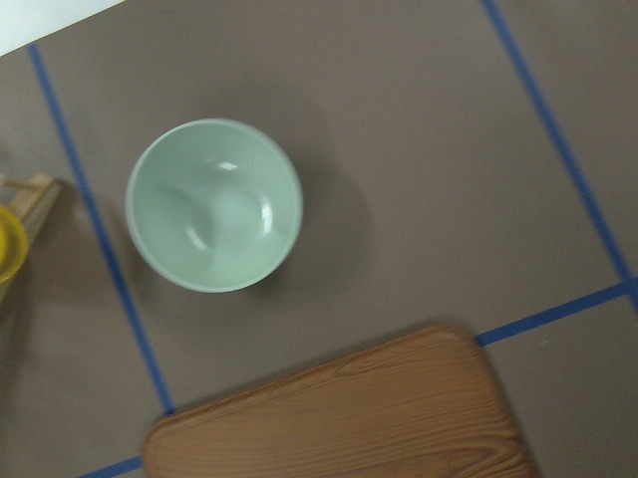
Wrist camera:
How far would I have to move to get from the spot at 367,154 to the spot at 193,137 in a straight line? Answer in centimeters. Write numbers in words.
fifteen centimetres
How far would I have to move to get from the spot at 220,377 to the spot at 78,385 in a straight line? Answer in centimeters. Write numbers in words.
thirteen centimetres
How far would I have to move to get from the spot at 463,33 to the spot at 424,232 in a straight line? Answer in centimeters. Write numbers in words.
eighteen centimetres
